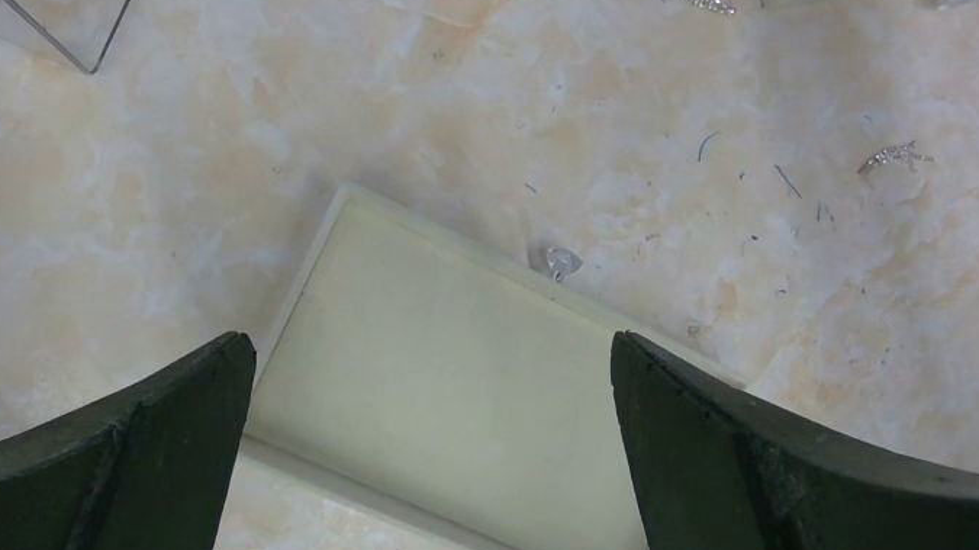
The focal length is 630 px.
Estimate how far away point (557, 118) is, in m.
0.330
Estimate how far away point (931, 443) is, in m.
0.363
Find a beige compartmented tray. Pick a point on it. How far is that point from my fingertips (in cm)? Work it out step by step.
Where the fingertips would meet: at (429, 350), depth ≈ 14.9 cm
Beige compartmented tray: at (434, 407), depth ≈ 31.3 cm
Forward = object depth - fingertip depth = 31.3 - 14.9 = 16.4 cm
Right of the fingertips ≈ 0.2 cm
Down from the fingertips ≈ 5.0 cm
Straight-line distance = sqrt(forward^2 + right^2 + down^2) = sqrt(16.4^2 + 0.2^2 + 5.0^2) = 17.1 cm
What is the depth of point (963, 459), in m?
0.366
